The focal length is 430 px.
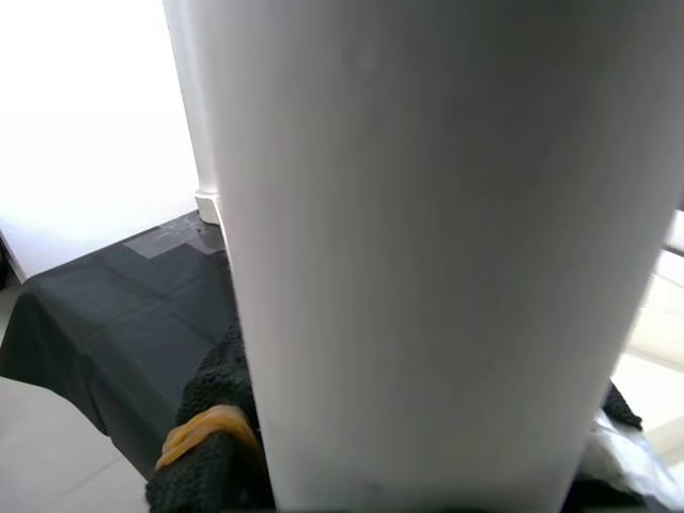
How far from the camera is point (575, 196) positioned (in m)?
0.04

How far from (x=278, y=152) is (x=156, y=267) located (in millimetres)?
393

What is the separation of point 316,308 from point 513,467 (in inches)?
1.46

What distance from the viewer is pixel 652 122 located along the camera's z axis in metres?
0.04

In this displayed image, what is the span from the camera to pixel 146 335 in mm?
318

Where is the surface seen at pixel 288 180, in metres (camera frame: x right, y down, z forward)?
(-0.005, -0.008, 0.046)

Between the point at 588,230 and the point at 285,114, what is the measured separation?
0.109ft

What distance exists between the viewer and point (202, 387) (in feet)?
0.22

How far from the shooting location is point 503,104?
0.04 m

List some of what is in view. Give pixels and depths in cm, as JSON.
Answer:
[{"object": "leg", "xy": [426, 245], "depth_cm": 4.5}]

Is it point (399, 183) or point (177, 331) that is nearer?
point (399, 183)

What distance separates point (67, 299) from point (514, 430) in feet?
1.30

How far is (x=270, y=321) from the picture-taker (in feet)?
0.18

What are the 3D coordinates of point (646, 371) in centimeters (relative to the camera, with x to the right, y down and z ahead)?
(18.7, 7.2, 26.1)

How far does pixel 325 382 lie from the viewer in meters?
0.06

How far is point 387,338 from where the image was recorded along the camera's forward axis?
0.05 meters

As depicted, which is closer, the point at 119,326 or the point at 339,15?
the point at 339,15
